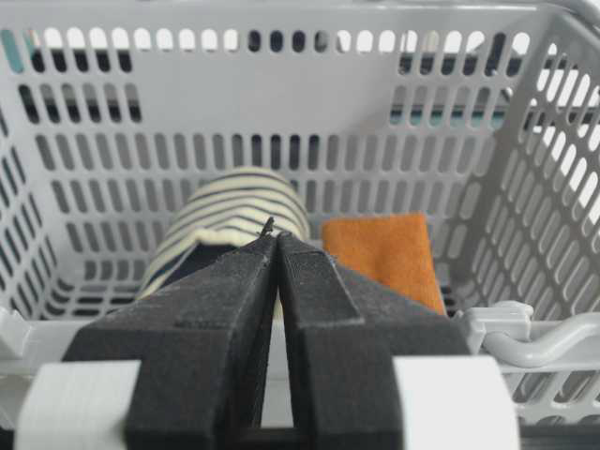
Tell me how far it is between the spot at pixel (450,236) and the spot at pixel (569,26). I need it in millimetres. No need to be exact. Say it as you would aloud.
two hundred nine millimetres

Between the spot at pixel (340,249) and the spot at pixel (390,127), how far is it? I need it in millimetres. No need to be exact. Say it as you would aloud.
ninety-nine millimetres

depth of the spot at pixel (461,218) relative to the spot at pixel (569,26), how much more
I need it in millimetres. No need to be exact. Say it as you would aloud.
one hundred forty-four millimetres

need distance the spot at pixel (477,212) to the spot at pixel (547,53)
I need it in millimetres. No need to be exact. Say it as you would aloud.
one hundred fifty-four millimetres

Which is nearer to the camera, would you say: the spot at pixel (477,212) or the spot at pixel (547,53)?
the spot at pixel (547,53)

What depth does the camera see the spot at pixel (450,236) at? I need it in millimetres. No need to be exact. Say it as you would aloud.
five hundred twenty-seven millimetres

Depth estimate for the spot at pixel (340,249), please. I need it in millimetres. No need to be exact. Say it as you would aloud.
four hundred thirty-two millimetres

